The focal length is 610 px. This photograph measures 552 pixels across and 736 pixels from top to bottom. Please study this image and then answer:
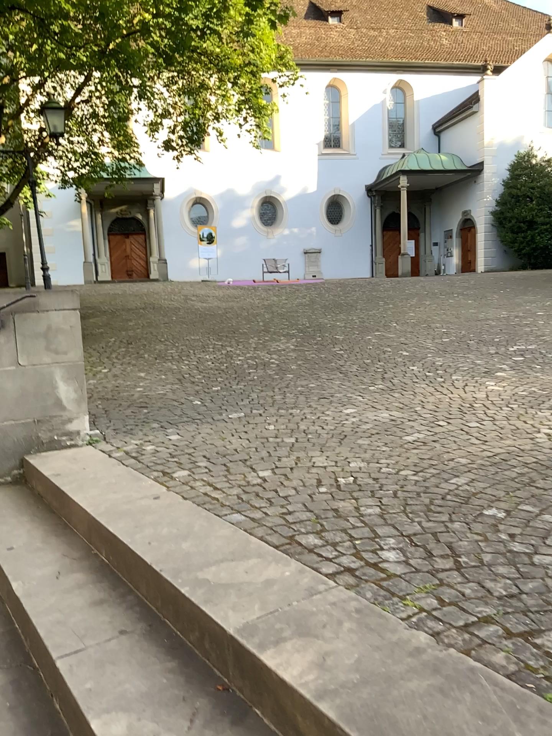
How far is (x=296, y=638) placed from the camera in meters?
1.41

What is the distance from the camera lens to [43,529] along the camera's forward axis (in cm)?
263

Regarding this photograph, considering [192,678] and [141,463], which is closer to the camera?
[192,678]

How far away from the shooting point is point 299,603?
5.21ft

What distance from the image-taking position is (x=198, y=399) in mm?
4355

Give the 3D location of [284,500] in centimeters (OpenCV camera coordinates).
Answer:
(4, 56, 243)

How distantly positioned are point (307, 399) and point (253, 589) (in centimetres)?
274

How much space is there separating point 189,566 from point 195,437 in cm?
164

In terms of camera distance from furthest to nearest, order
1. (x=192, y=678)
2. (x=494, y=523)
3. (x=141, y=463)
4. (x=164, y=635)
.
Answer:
1. (x=141, y=463)
2. (x=494, y=523)
3. (x=164, y=635)
4. (x=192, y=678)

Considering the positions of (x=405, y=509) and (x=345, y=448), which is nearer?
(x=405, y=509)

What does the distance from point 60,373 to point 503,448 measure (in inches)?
97.0

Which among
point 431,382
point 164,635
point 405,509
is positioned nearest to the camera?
point 164,635

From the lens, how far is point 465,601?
1.60m

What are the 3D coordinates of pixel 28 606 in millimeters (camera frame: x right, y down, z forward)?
(-799, 801, 1990)

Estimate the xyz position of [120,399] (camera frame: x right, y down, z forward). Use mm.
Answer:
(-1090, 281, 4336)

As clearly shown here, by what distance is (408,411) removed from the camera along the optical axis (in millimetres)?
4047

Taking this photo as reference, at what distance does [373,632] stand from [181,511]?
1055 mm

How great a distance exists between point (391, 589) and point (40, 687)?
3.49ft

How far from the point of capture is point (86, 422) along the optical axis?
3648 mm

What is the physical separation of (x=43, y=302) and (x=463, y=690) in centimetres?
313

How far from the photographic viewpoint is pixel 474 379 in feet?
16.3

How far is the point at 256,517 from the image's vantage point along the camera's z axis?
225 cm

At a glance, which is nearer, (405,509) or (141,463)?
(405,509)
